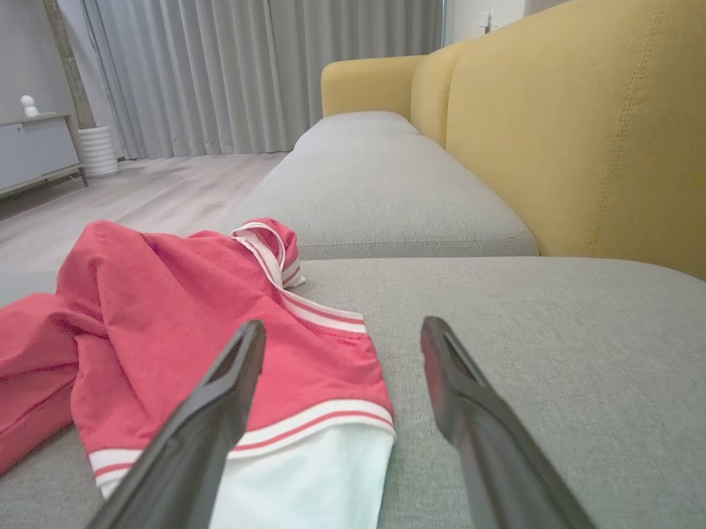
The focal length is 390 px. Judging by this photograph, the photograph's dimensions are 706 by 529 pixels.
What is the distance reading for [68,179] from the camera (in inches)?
117.25

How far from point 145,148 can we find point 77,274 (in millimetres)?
4092

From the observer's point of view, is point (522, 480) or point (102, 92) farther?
point (102, 92)

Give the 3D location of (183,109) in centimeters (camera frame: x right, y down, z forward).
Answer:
(-155.0, -141.1, 358.8)

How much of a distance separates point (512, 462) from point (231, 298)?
23.1 centimetres

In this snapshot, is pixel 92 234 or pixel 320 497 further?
pixel 92 234

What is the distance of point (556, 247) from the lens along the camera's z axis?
62.8 centimetres

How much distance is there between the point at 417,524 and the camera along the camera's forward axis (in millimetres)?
166

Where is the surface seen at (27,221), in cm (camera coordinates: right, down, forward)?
(-181.4, -24.5, 207.4)

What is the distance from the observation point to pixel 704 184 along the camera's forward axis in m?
0.511

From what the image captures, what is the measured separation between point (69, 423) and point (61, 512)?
0.060 m

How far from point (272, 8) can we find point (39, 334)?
12.274 feet

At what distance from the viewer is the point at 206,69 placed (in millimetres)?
3452

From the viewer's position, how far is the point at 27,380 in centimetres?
20.6

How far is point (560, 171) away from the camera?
2.058ft

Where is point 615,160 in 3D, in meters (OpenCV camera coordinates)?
(0.346, -0.136, 0.528)

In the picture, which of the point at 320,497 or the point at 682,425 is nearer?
the point at 320,497

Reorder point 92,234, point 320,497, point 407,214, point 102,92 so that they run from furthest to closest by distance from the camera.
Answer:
1. point 102,92
2. point 407,214
3. point 92,234
4. point 320,497

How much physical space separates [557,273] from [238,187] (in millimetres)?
2330

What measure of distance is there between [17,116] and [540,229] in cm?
334.8

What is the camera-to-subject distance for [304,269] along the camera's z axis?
16.24 inches

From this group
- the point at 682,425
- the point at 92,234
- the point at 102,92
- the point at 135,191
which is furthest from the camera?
the point at 102,92

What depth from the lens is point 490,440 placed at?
69mm
